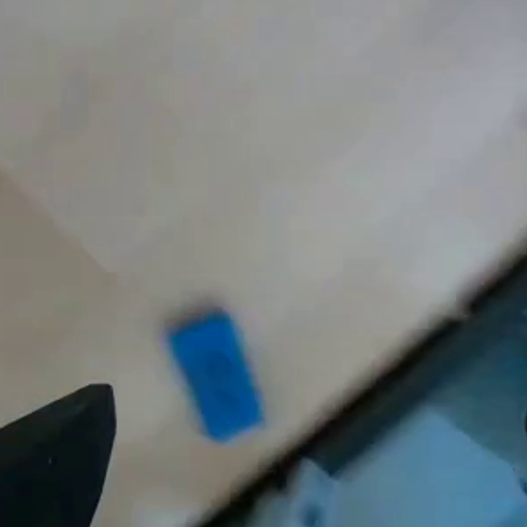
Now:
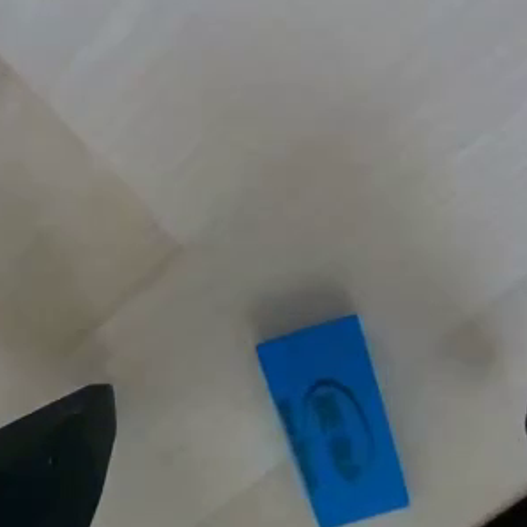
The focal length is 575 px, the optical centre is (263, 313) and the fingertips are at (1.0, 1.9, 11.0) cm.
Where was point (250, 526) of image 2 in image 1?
[166, 450]
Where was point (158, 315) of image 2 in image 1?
[102, 321]
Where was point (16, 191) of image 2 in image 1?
[3, 249]
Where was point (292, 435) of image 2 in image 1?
[193, 389]
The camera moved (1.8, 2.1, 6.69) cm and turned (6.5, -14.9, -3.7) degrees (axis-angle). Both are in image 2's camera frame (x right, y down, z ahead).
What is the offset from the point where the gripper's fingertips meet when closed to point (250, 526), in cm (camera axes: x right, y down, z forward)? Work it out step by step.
Match in image 1: (166, 450)
Lens distortion: small
With the camera's turn undone = (166, 450) rotated by (-6.5, 14.9, 3.7) degrees = (305, 517)
Parallax in x = 305 − 250 = 55 px
Pixels from centre = 305 − 263 = 42 px
Depth = (focal length × move right − pixels from centre × move ahead) ÷ parallax = (575 × 1.8 − 42 × 6.69) ÷ 55 = (1035 − 280.98) ÷ 55 = 754.02 ÷ 55 = 13.7 cm
Right of the camera = (x − centre x) × depth ÷ focal length = (250 − 263) × 13.7 ÷ 575 = -0.3 cm
Down from the camera = (y − centre y) × depth ÷ focal length = (526 − 313) × 13.7 ÷ 575 = 5.1 cm
Offset = (right, down, depth) − fingertips = (-0.3, 5.1, 13.7) − (1.0, 1.9, 11.0) = (-1.3, 3.2, 2.7) cm
Between the fingers? no
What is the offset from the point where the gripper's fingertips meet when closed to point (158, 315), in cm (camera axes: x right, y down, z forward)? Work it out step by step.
Match in image 1: (102, 321)
Lens distortion: small
With the camera's turn undone = (102, 321) rotated by (-6.5, 14.9, 3.7) degrees = (253, 380)
Parallax in x = 253 − 158 = 95 px
Pixels from centre = 253 − 263 = -10 px
Depth = (focal length × move right − pixels from centre × move ahead) ÷ parallax = (575 × 1.8 − (-10) × 6.69) ÷ 95 = (1035 − (-66.9)) ÷ 95 = 1101.9 ÷ 95 = 11.6 cm
Right of the camera = (x − centre x) × depth ÷ focal length = (158 − 263) × 11.6 ÷ 575 = -2.1 cm
Down from the camera = (y − centre y) × depth ÷ focal length = (315 − 313) × 11.6 ÷ 575 = 0.0 cm
Offset = (right, down, depth) − fingertips = (-2.1, 0.0, 11.6) − (1.0, 1.9, 11.0) = (-3.1, -1.9, 0.6) cm
Between the fingers? maybe
